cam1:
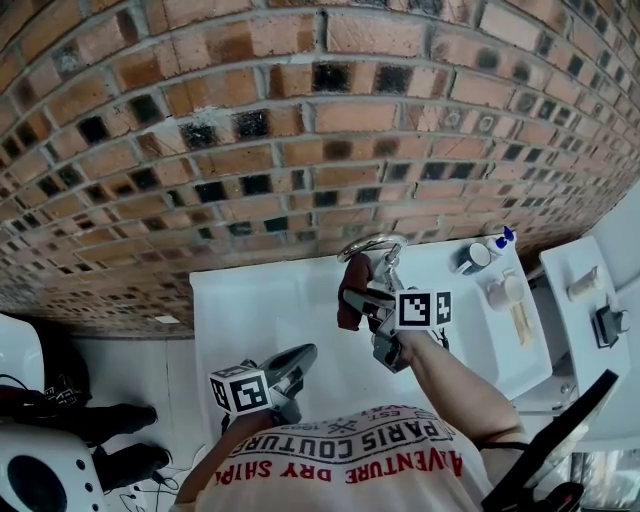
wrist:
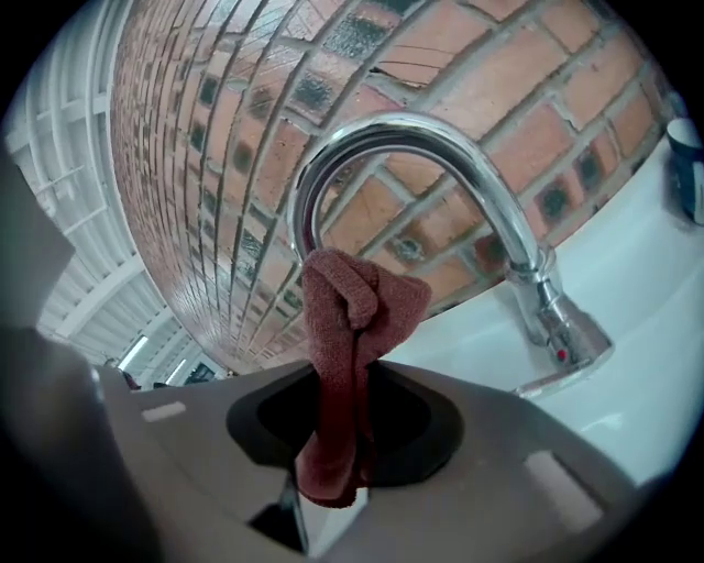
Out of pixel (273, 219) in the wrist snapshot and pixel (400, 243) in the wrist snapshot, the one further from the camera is pixel (273, 219) in the wrist snapshot.
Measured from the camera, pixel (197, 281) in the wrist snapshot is 487 mm away.
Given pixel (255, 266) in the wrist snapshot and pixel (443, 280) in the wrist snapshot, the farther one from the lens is pixel (255, 266) in the wrist snapshot.
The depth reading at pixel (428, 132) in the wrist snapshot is 60 mm.
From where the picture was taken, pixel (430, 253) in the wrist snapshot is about 178 mm away.
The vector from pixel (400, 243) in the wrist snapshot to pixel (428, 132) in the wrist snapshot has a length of 128 mm.
